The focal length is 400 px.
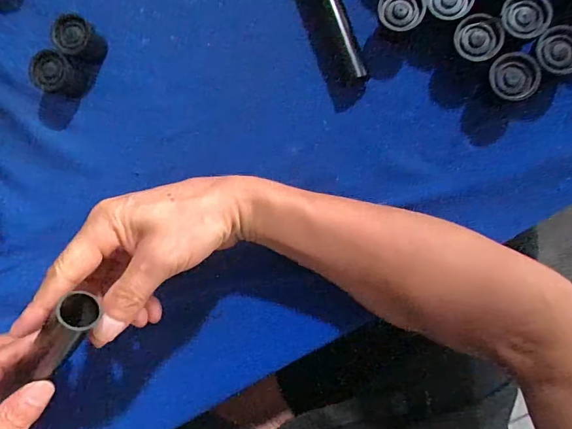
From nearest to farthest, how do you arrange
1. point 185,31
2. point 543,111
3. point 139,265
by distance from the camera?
point 139,265 < point 543,111 < point 185,31

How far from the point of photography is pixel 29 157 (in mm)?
371

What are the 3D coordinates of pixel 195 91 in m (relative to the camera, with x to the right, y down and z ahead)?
(-0.081, -0.111, 0.359)

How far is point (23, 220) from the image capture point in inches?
14.60

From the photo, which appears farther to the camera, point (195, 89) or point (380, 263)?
point (195, 89)

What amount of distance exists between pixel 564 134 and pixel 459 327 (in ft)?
0.543

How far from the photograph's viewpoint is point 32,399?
271 mm

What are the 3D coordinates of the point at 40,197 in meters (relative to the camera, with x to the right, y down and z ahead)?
(-0.228, -0.016, 0.370)

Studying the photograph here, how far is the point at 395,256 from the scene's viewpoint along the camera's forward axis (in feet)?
0.882

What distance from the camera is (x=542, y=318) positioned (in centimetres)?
24.9

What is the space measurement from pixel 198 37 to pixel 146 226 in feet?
0.641

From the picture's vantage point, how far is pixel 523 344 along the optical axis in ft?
0.833

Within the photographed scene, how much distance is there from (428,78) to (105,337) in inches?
12.08

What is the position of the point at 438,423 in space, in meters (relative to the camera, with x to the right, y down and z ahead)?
(0.153, 0.211, 0.401)

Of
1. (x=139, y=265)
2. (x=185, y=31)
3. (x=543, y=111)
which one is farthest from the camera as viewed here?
(x=185, y=31)

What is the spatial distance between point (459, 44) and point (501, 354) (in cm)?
22.5

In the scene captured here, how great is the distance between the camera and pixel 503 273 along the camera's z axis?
253mm

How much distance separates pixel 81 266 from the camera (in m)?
0.246

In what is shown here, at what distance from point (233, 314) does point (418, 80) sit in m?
0.254

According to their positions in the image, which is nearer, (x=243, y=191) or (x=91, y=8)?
(x=243, y=191)

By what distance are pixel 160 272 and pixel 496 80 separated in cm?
27.4

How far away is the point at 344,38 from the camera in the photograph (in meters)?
0.321

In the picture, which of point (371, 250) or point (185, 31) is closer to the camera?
point (371, 250)
